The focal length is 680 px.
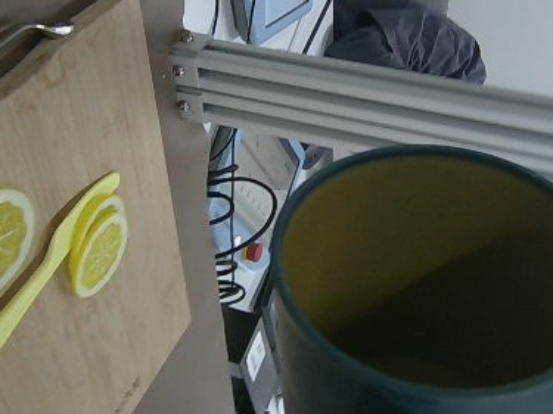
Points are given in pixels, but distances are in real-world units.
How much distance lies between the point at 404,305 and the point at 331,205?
4.6 centimetres

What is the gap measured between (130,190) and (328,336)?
315mm

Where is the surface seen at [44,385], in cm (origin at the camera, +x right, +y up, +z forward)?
(-14.8, -11.4, 45.7)

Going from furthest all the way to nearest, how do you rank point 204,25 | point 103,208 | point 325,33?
point 325,33 > point 204,25 > point 103,208

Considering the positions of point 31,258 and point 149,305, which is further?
point 149,305

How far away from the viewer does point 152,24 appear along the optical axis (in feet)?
1.623

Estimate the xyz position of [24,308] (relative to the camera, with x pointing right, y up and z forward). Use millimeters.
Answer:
(-143, -57, 403)

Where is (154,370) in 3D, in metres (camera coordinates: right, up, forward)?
(-0.105, -0.140, 0.607)

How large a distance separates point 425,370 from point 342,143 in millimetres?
318

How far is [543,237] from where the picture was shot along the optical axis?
0.555ft

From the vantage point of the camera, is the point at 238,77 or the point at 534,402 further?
the point at 238,77

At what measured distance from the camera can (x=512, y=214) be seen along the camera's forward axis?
0.573 feet

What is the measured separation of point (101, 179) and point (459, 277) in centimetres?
31.3

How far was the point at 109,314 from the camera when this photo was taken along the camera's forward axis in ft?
1.679

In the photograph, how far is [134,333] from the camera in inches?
21.92

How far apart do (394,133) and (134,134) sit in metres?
0.185

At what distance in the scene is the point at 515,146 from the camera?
0.457m

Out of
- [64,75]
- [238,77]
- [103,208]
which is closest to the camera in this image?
[64,75]

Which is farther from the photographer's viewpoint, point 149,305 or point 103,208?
point 149,305

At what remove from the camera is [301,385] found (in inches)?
5.86

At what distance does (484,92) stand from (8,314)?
12.94 inches

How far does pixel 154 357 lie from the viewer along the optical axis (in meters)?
0.600

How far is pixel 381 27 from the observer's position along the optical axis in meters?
1.332
